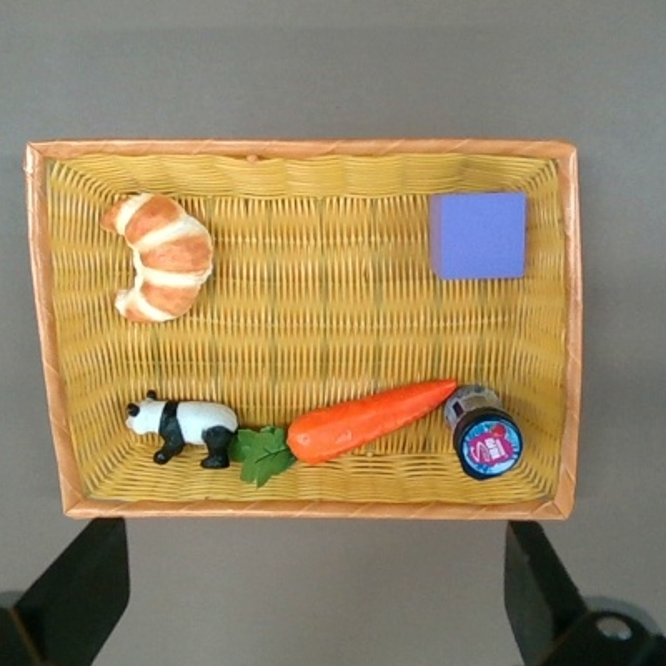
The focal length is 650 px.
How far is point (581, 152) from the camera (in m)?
0.516
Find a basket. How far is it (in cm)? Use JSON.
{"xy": [323, 307], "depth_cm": 53.0}
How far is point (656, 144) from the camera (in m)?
0.516
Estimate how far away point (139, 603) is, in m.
0.574
